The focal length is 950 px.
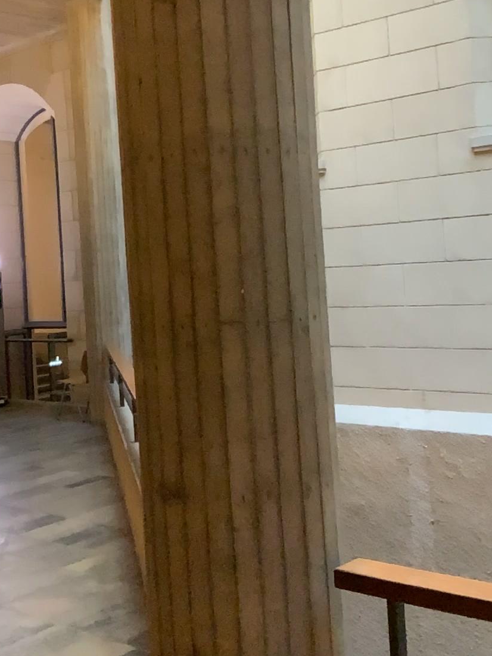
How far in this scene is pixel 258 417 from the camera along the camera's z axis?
239cm

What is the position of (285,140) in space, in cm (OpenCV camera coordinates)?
(10, -47, 238)

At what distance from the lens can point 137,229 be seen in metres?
2.42

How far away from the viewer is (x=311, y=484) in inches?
97.6

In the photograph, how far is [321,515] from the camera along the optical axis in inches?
100

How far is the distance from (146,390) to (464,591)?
0.90 metres

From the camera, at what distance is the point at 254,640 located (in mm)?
2420

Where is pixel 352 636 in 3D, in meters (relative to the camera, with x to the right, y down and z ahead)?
(0.28, 0.81, 2.63)

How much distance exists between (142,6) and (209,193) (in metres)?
0.52

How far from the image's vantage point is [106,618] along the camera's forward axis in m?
4.65

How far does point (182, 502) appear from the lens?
2.45m

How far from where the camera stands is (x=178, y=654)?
248 cm

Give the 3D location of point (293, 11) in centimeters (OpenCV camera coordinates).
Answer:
(13, -82, 241)

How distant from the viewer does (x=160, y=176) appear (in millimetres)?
2390
